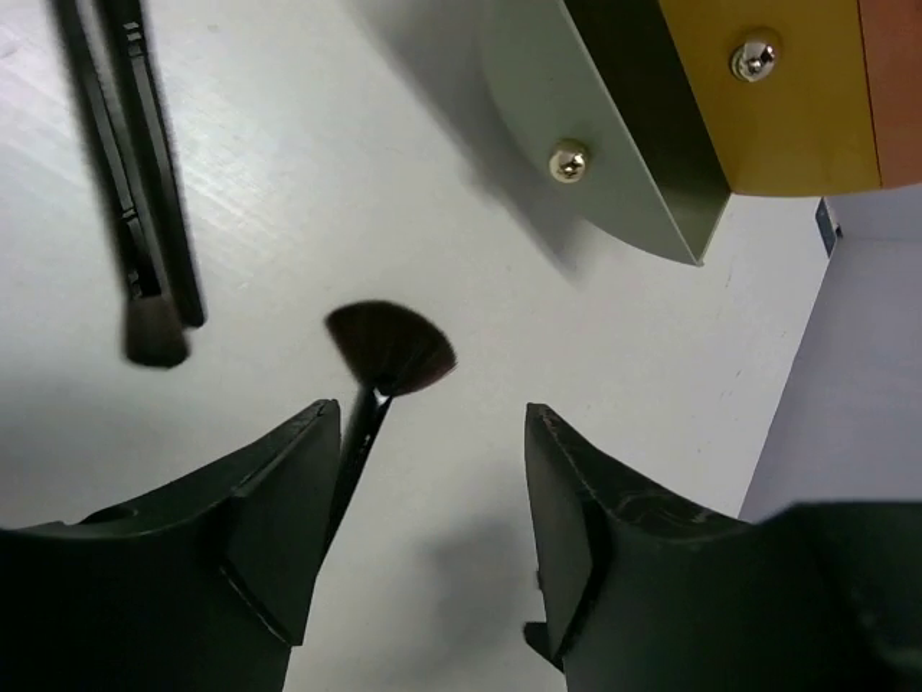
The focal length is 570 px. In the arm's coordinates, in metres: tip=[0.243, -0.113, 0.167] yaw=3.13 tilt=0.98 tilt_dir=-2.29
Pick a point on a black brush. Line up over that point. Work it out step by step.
Black brush: pixel (395, 352)
Going straight down, the gripper lands at: (209, 338)
Offset right in the image ≈ 0.094 m
Offset up in the image ≈ -0.017 m
Image right, in the arm's axes = (cos(yaw), sin(yaw)) = (cos(3.13), sin(3.13)) = (-1.000, 0.012)
Image up, in the arm's axes = (-sin(yaw), cos(yaw)) = (-0.012, -1.000)
Move = offset right × image right + offset up × image up = 0.094 × (-1.000, 0.012) + (-0.017) × (-0.012, -1.000) = (-0.094, 0.018) m
Target = tip + move = (0.243, -0.113) + (-0.094, 0.018) = (0.149, -0.095) m
Distance to move = √((-0.094)² + 0.018²) = 0.096 m
Already lined up (within 0.02 m)? 0.096 ≥ 0.02, so no
